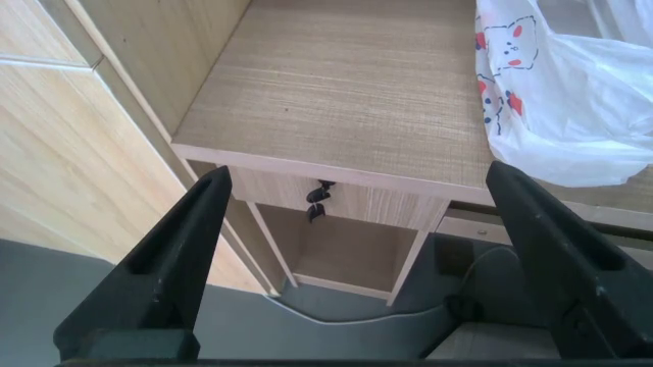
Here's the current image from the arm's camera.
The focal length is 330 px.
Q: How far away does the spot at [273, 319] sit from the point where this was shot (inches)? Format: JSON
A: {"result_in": 38.4}
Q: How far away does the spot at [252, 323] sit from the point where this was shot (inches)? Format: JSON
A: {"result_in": 38.3}
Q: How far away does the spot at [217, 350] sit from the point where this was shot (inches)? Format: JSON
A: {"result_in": 37.1}
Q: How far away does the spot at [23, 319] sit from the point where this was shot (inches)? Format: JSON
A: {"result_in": 41.8}
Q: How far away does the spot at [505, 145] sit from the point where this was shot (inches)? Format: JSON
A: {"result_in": 12.6}
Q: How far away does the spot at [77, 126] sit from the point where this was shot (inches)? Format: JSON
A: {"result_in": 14.4}
